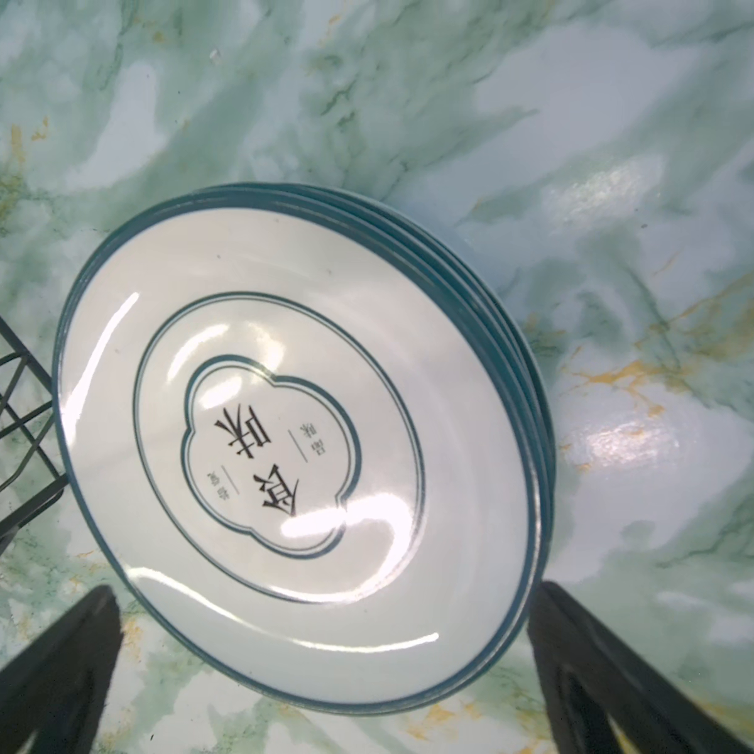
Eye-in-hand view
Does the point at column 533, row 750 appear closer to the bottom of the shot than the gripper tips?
yes
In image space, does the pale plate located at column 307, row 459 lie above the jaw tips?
yes
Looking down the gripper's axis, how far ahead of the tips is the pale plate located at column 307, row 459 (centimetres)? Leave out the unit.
5.5
